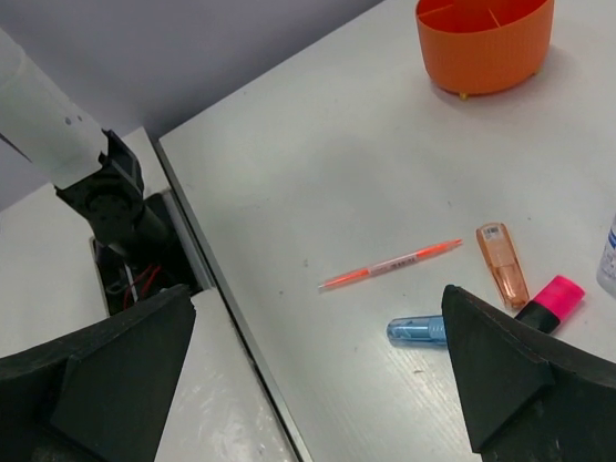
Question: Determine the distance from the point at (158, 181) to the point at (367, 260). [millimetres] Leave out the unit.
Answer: 352

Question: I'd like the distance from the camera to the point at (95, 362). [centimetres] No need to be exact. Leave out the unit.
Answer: 9

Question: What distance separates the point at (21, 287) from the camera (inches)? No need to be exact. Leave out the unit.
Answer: 24

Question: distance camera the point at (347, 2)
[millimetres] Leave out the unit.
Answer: 775

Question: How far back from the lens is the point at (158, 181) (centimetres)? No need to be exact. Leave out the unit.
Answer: 63

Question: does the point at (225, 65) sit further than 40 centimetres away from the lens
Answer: Yes

